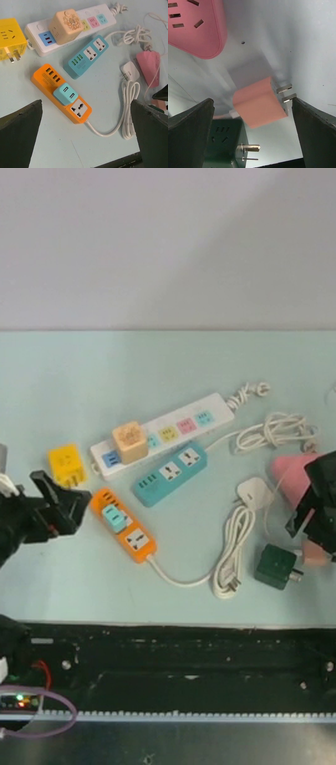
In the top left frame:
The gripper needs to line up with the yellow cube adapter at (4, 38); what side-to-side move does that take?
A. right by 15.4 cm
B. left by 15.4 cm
B
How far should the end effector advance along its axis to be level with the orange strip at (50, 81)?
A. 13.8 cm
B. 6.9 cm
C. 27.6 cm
A
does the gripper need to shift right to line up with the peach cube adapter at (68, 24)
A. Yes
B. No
B
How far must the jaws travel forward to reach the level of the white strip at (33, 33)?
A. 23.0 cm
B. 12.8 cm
A
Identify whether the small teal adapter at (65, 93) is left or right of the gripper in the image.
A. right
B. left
B
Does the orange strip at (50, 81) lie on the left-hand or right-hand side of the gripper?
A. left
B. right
A
